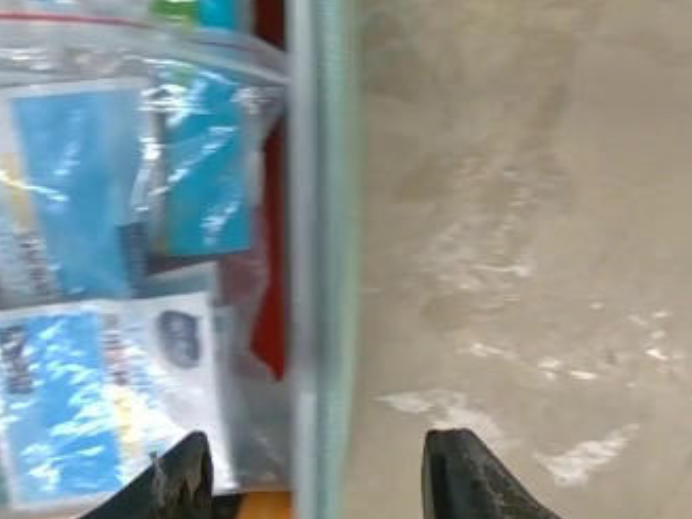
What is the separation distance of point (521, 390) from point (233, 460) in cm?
9.3

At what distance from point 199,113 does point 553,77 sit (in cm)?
10.0

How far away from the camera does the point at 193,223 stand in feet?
0.625

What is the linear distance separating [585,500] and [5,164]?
189 mm

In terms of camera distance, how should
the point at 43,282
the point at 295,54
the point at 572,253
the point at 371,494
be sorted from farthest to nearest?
the point at 371,494 > the point at 572,253 > the point at 43,282 > the point at 295,54

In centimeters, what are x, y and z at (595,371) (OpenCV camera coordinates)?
(7.2, 3.2, 25.8)

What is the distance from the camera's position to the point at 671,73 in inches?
9.14

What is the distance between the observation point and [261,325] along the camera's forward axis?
0.211 m

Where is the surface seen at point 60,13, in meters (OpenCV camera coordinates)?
(-0.054, -0.046, 0.176)

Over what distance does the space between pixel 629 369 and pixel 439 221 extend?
0.071 meters

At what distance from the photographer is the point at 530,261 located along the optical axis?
9.82 inches

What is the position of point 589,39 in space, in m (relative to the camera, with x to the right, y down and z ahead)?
(0.062, -0.056, 0.231)

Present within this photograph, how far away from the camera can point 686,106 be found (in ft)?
0.769

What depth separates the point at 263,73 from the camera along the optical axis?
17.2 centimetres

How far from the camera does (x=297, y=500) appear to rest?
18.3 centimetres

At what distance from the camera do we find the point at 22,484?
0.205 metres

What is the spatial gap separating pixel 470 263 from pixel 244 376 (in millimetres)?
76

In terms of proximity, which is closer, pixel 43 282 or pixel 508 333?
pixel 43 282

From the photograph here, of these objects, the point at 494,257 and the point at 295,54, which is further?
the point at 494,257

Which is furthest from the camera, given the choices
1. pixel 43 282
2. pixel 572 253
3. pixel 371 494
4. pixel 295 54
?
pixel 371 494

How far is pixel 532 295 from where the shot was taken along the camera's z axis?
0.252m

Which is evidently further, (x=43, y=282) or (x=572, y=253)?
(x=572, y=253)
